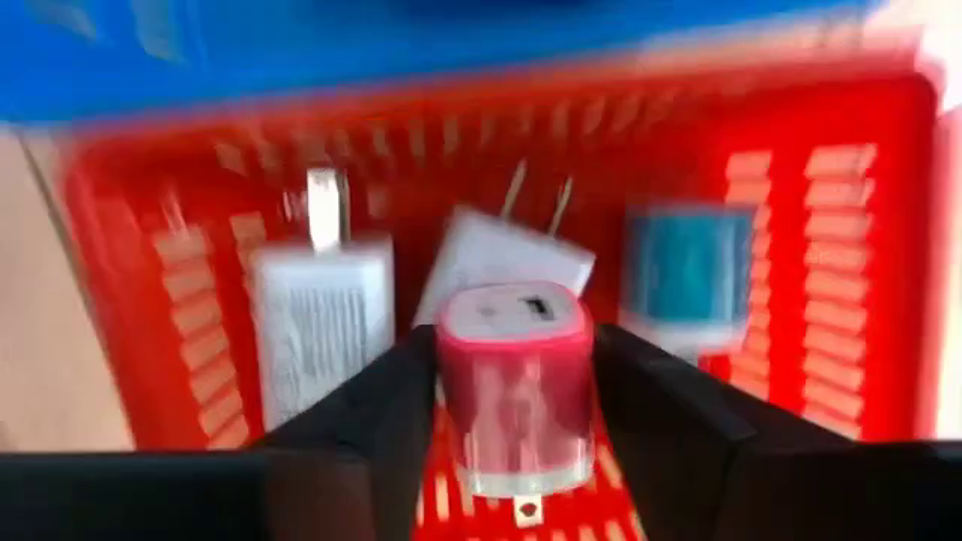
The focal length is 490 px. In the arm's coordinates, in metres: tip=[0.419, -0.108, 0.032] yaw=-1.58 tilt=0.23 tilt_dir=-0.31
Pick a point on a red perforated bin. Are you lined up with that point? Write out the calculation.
Red perforated bin: pixel (865, 226)
Spot straight below the gripper: (525, 350)
Gap right in the picture ≈ 0.073 m
Gap up in the picture ≈ 0.028 m
Picture right, in the arm's axes = (cos(yaw), sin(yaw)) = (cos(-1.58), sin(-1.58)) = (-0.009, -1.000)
Picture up, in the arm's axes = (-sin(yaw), cos(yaw)) = (1.000, -0.009)
Move = gap right × picture right + gap up × picture up = 0.073 × (-0.009, -1.000) + 0.028 × (1.000, -0.009) = (0.027, -0.073) m
Target = tip + move = (0.419, -0.108) + (0.027, -0.073) = (0.446, -0.181) m
Length of the move = √(0.027² + (-0.073)²) = 0.078 m
Lined up (within 0.02 m)? 0.078 ≥ 0.02, so no
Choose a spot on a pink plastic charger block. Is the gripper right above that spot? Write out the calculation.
Pink plastic charger block: pixel (511, 377)
Spot straight below the gripper: (525, 350)
Gap right in the picture ≈ -0.005 m
Gap up in the picture ≈ 0.001 m
Picture right, in the arm's axes = (cos(yaw), sin(yaw)) = (cos(-1.58), sin(-1.58)) = (-0.009, -1.000)
Picture up, in the arm's axes = (-sin(yaw), cos(yaw)) = (1.000, -0.009)
Move = gap right × picture right + gap up × picture up = -0.005 × (-0.009, -1.000) + 0.001 × (1.000, -0.009) = (0.001, 0.005) m
Target = tip + move = (0.419, -0.108) + (0.001, 0.005) = (0.420, -0.103) m
Length of the move = √(0.001² + 0.005²) = 0.005 m
Lined up (within 0.02 m)? 0.005 < 0.02, so yes
